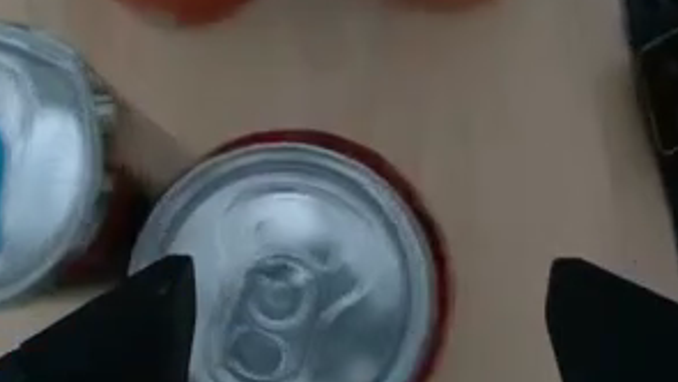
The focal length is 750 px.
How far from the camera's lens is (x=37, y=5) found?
31.2 cm

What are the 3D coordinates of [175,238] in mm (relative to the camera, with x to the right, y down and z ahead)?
(-30, 8, 134)

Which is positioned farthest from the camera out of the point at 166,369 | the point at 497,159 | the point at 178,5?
the point at 497,159

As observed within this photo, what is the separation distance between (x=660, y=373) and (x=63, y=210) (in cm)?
9.4

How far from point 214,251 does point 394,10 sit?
158mm

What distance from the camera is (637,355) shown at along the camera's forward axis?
0.276ft

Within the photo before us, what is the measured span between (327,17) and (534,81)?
0.077 meters

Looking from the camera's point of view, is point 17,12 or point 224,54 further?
point 17,12

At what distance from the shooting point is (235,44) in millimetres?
265

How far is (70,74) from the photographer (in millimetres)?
131

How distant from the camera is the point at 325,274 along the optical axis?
13.4cm

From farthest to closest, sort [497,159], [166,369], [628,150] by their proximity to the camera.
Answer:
[628,150]
[497,159]
[166,369]

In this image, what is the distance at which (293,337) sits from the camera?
0.434 feet

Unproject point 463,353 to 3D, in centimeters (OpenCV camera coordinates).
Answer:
(4.2, 5.5, 25.6)

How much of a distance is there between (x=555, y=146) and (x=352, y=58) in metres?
0.077

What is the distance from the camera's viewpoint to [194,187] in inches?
5.26

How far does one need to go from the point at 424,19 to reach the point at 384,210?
0.149m

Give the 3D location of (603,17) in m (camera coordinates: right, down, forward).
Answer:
(0.109, -0.072, 0.310)

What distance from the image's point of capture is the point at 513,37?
265mm

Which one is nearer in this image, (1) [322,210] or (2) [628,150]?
(1) [322,210]

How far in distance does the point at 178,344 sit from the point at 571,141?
19.9cm

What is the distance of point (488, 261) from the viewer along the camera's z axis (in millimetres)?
259

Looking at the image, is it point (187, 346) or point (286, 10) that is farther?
point (286, 10)
